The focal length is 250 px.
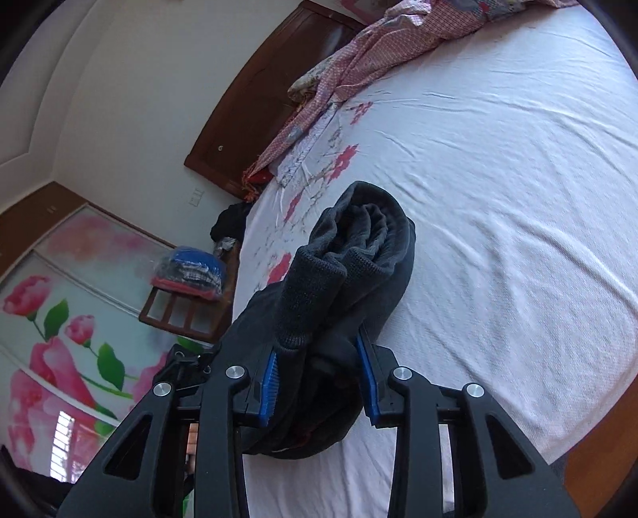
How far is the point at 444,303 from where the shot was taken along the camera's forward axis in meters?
0.205

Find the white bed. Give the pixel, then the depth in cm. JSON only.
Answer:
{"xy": [498, 199], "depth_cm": 18.6}

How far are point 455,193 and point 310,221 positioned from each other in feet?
1.200

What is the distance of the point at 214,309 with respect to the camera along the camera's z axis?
4.552 ft

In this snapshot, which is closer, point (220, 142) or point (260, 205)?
point (260, 205)

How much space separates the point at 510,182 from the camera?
17.7 centimetres

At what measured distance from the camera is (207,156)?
167.5cm

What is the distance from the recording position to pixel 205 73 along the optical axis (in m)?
1.323

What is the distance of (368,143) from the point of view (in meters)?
0.485

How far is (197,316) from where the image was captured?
135.3 cm

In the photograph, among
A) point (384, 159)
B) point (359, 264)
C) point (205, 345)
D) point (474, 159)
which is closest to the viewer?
point (359, 264)

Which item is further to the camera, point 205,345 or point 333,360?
point 205,345

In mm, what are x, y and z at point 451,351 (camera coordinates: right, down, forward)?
(112, 71, 179)

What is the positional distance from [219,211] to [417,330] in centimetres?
206.6

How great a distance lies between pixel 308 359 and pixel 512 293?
165mm

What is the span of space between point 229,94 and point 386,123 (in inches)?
64.83

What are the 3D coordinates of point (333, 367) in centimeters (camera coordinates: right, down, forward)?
(0.7, 4.7, 10.9)

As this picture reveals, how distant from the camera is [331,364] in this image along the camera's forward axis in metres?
0.108
